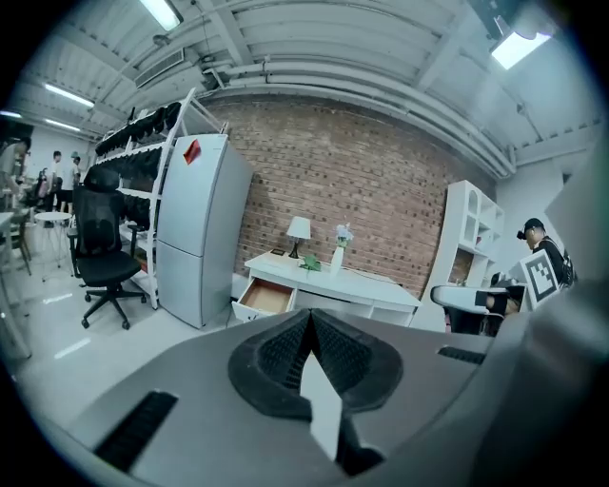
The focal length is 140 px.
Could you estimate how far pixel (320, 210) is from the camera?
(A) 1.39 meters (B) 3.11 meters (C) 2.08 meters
A
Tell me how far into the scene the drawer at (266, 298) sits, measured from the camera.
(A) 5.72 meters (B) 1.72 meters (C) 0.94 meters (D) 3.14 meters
C
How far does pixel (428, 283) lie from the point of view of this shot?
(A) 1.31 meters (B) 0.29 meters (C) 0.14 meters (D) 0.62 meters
A
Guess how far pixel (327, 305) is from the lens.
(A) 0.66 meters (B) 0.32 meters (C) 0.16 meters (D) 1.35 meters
D
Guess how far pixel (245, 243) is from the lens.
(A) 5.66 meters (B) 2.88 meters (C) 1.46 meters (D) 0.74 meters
C
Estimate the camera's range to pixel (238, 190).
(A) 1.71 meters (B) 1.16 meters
B
